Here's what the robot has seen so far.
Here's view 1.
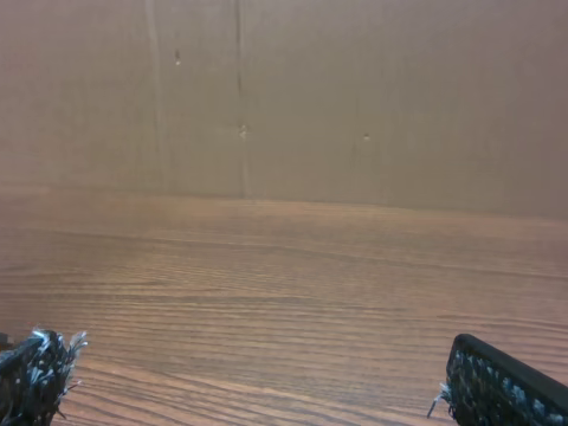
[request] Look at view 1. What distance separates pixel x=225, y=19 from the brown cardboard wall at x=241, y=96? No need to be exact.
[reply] From pixel x=225, y=19 to the brown cardboard wall at x=241, y=96 it is 4in.
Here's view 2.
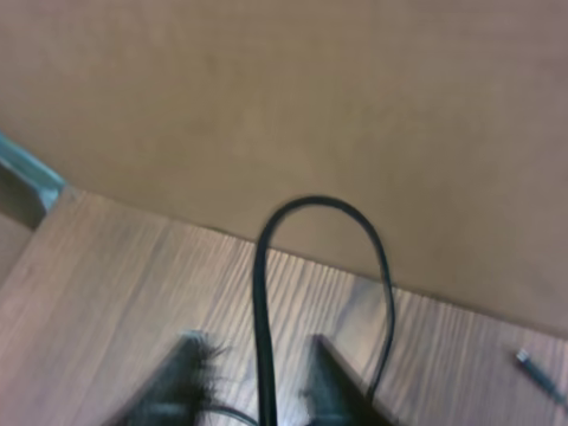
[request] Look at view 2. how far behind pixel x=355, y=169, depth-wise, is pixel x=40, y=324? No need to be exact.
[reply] Subtracting the depth of pixel x=355, y=169 from that of pixel x=40, y=324 gives 8in.
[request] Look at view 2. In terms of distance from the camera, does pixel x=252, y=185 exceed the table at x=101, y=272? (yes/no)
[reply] No
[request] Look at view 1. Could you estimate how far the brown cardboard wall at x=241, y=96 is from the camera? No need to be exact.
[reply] Relative to the camera, the brown cardboard wall at x=241, y=96 sits at a depth of 23in.
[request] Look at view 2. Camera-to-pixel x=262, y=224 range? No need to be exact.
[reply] Pixel x=262, y=224 has a depth from the camera of 13in.
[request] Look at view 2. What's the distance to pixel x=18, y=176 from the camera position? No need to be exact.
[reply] The camera is separated from pixel x=18, y=176 by 17in.
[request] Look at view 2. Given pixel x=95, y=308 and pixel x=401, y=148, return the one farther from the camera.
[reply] Ranking pixel x=95, y=308 and pixel x=401, y=148 by depth, the farther comes out as pixel x=95, y=308.
